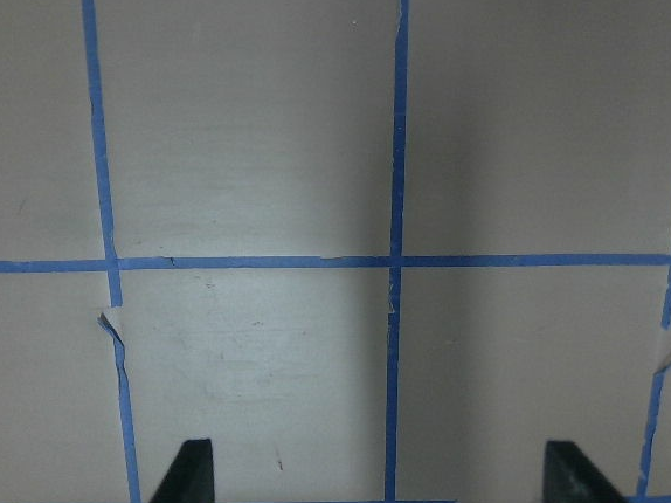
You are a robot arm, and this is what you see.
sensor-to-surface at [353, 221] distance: 46 centimeters
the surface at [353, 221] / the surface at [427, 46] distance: 15 centimeters
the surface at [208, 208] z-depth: 45 centimeters
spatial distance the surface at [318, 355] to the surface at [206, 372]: 10 centimeters
